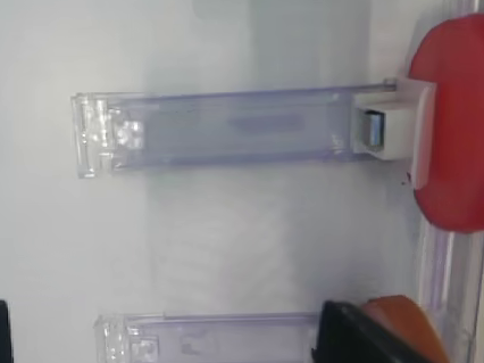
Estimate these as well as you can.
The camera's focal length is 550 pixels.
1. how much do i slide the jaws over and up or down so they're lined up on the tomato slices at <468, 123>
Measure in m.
Right by 0.104 meters, up by 0.023 meters.
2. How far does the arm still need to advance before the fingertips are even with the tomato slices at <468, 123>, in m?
About 0.081 meters.
